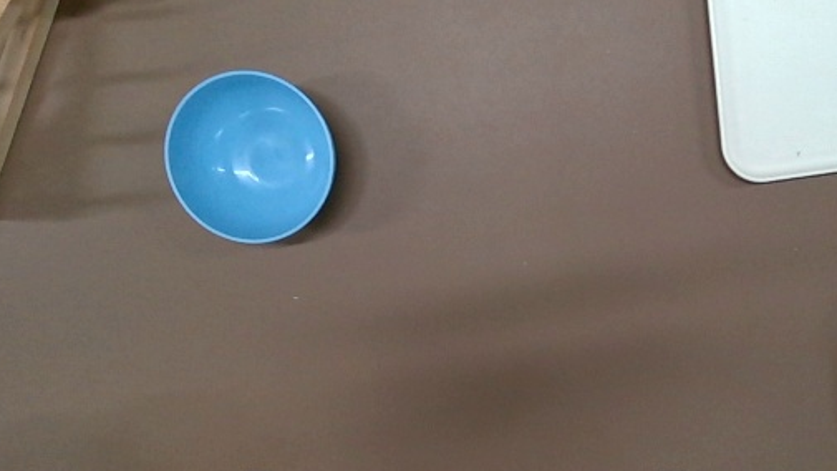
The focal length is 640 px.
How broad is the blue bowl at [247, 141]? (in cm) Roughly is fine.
14
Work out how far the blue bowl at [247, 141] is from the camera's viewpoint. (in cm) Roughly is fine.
55
